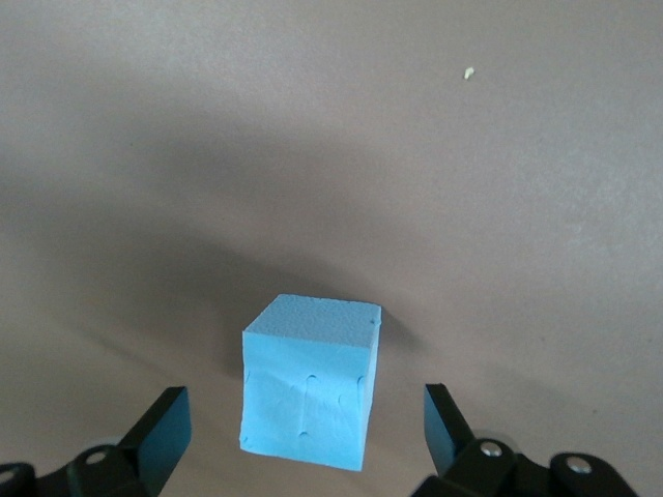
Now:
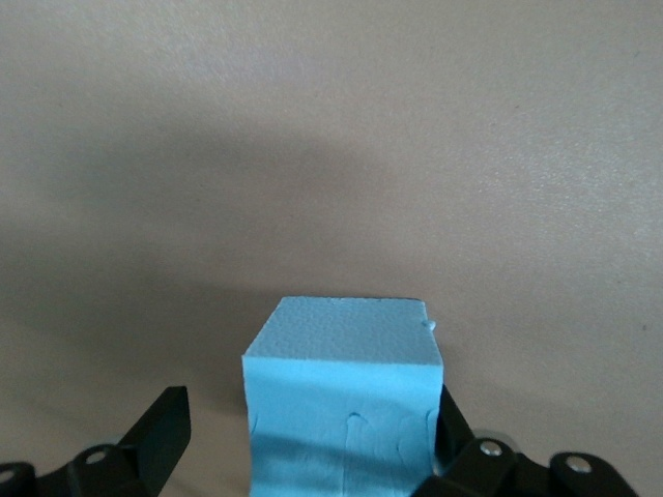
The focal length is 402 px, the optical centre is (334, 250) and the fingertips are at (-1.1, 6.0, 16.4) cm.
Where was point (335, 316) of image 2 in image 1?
[312, 311]
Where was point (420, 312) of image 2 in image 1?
[373, 313]
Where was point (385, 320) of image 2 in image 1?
[346, 316]
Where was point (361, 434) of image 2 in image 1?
[316, 390]
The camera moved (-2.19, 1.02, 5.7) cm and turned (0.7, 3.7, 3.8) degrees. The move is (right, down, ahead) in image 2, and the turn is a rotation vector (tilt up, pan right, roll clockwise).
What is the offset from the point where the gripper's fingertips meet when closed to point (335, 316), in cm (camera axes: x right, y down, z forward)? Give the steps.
Same point in image 1: (312, 311)
Lens distortion: small
With the camera's turn undone = (312, 311) rotated by (-0.7, -3.7, -3.8) degrees = (290, 319)
Disparity in x = 290 - 335 = -45 px
Pixels from centre = 290 - 334 = -44 px
Depth = (focal length * move right - pixels from centre * move ahead) / disparity = (402 * (-2.19) - (-44) * 5.7) / (-45) = (-880.38 - (-250.8)) / (-45) = -629.58 / (-45) = 14.0 cm
Right of the camera = (x - centre x) * depth / focal length = (335 - 334) * 14.0 / 402 = 0.0 cm
Down from the camera = (y - centre y) * depth / focal length = (316 - 250) * 14.0 / 402 = 2.3 cm
From the fingertips = (right, down, depth) - fingertips = (0.0, 2.3, 14.0) - (-1.1, 6.0, 16.4) = (1.1, -3.7, -2.4) cm
Would closing now pinch that exact spot? no
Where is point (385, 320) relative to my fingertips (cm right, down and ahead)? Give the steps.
Same point in image 1: (346, 316)
Lens distortion: small
With the camera's turn undone = (346, 316) rotated by (-0.7, -3.7, -3.8) degrees = (325, 321)
Disparity in x = 325 - 385 = -60 px
Pixels from centre = 325 - 334 = -9 px
Depth = (focal length * move right - pixels from centre * move ahead) / disparity = (402 * (-2.19) - (-9) * 5.7) / (-60) = (-880.38 - (-51.3)) / (-60) = -829.08 / (-60) = 13.8 cm
Right of the camera = (x - centre x) * depth / focal length = (385 - 334) * 13.8 / 402 = 1.8 cm
Down from the camera = (y - centre y) * depth / focal length = (320 - 250) * 13.8 / 402 = 2.4 cm
From the fingertips = (right, down, depth) - fingertips = (1.8, 2.4, 13.8) - (-1.1, 6.0, 16.4) = (2.9, -3.6, -2.6) cm
Would closing now pinch that exact spot? no
